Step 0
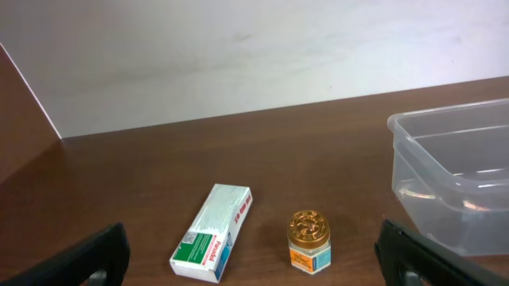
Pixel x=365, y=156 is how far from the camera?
403 mm.
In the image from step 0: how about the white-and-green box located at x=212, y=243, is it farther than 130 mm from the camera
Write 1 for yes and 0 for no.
1
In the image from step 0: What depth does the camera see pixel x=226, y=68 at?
581 mm.
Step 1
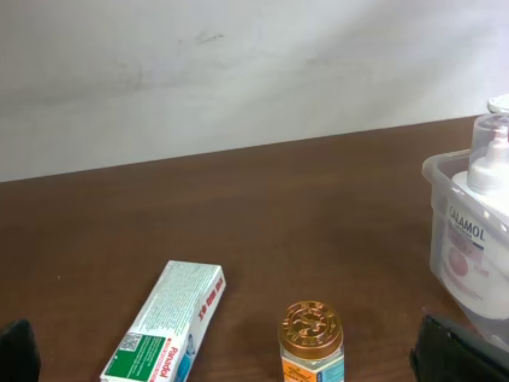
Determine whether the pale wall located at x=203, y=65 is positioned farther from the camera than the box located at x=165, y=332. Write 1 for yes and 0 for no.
1
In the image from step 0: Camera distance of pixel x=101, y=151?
565 mm.
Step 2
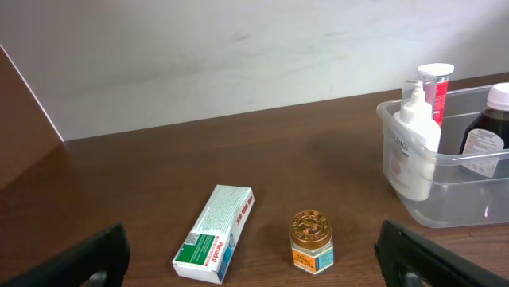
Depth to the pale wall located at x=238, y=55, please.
571 mm.
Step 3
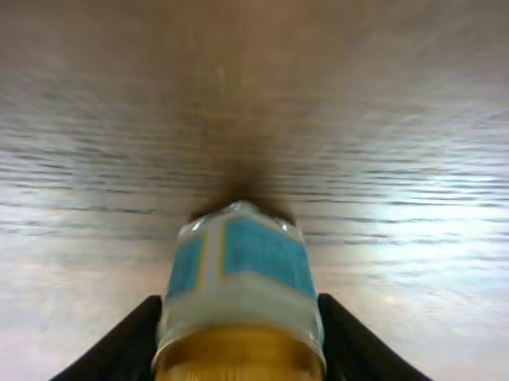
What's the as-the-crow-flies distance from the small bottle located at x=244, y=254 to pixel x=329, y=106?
44 mm.
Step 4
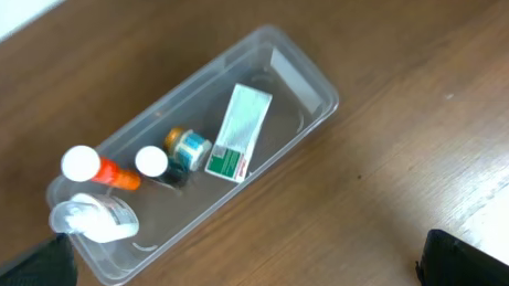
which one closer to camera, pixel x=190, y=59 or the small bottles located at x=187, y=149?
The small bottles located at x=187, y=149.
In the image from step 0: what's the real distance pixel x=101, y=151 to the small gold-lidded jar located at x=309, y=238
517 mm.
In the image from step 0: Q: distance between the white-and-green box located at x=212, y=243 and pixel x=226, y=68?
418 mm.
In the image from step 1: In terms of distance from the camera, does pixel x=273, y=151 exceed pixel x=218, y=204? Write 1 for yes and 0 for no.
1
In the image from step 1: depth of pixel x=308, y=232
413 mm.
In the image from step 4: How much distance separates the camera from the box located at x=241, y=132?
460 mm.
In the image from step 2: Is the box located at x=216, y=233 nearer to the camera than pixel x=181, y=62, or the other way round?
The box located at x=216, y=233.
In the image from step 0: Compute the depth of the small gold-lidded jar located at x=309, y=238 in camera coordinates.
231 mm.
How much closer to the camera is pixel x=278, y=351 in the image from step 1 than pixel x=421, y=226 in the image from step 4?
186 mm.
